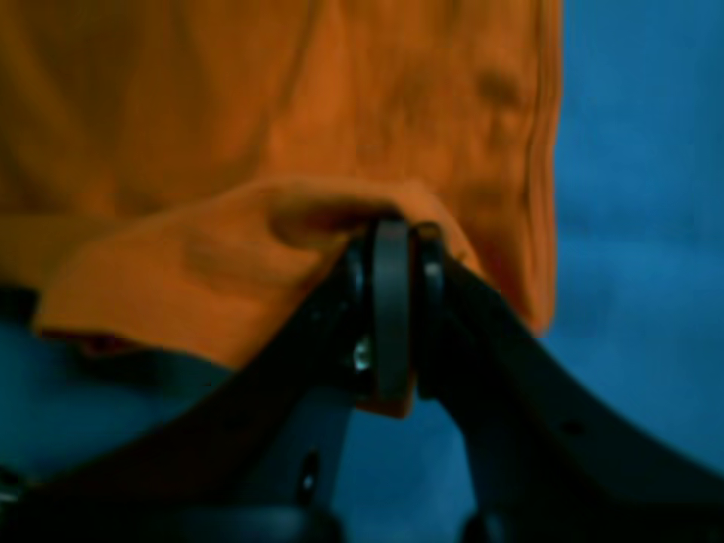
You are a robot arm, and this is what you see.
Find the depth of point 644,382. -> Approximately 14.9 centimetres.
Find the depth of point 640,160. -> Approximately 15.7 centimetres.
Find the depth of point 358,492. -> Approximately 17.3 centimetres.
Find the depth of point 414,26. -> Approximately 16.4 centimetres.
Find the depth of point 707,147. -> Approximately 15.0 centimetres.
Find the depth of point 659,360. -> Approximately 14.8 centimetres.
